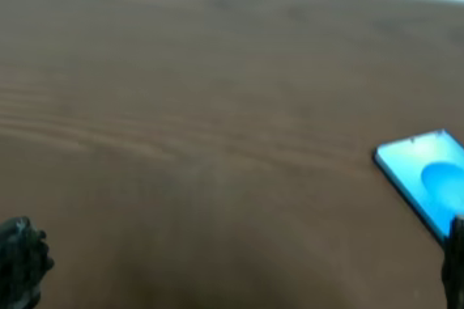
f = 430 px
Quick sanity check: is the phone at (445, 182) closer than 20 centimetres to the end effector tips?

No.

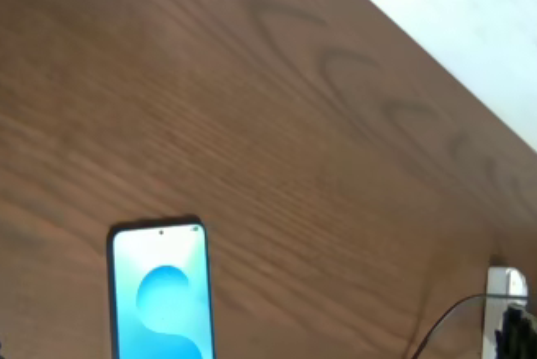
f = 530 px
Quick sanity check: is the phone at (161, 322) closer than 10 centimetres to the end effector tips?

No.

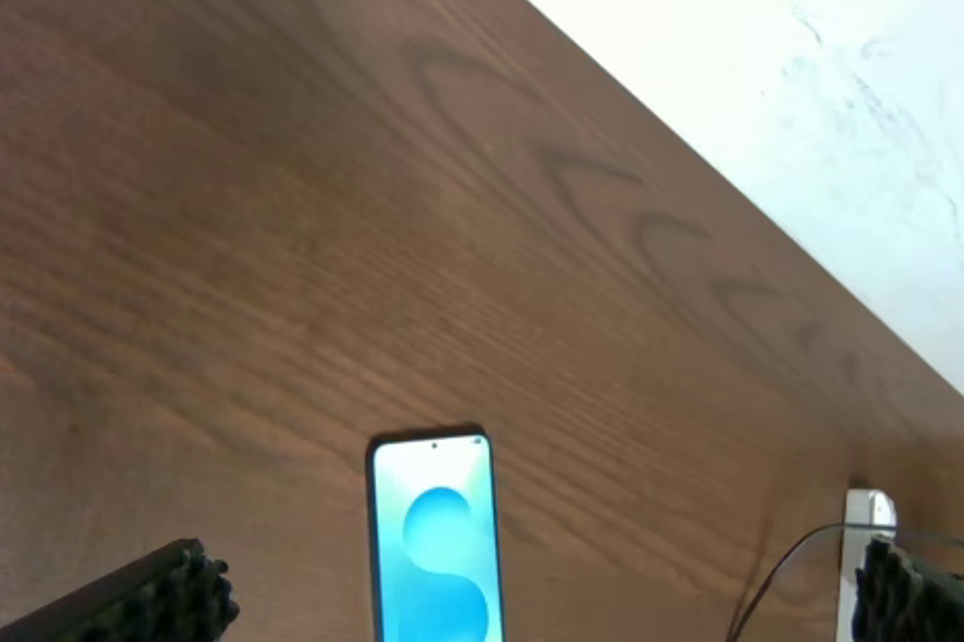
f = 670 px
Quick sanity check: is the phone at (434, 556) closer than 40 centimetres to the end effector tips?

Yes.

